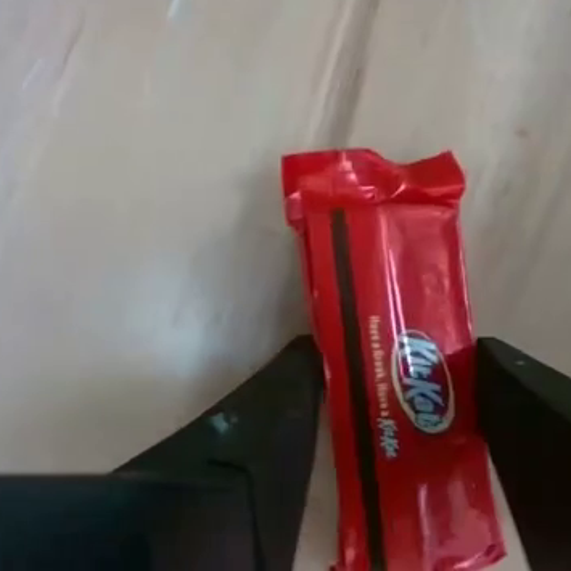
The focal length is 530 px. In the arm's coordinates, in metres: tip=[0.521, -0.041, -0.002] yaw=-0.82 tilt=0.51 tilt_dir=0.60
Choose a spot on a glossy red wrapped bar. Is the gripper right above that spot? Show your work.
Glossy red wrapped bar: pixel (390, 427)
Spot straight below the gripper: (408, 365)
Offset right in the picture ≈ -0.006 m
Offset up in the picture ≈ -0.009 m
Picture right, in the arm's axes = (cos(yaw), sin(yaw)) = (cos(-0.82), sin(-0.82)) = (0.682, -0.731)
Picture up, in the arm's axes = (-sin(yaw), cos(yaw)) = (0.731, 0.682)
Move = offset right × picture right + offset up × picture up = -0.006 × (0.682, -0.731) + (-0.009) × (0.731, 0.682) = (-0.011, -0.002) m
Target = tip + move = (0.521, -0.041) + (-0.011, -0.002) = (0.510, -0.043) m
Length of the move = √((-0.011)² + (-0.002)²) = 0.011 m
Lined up (within 0.02 m)? 0.011 < 0.02, so yes
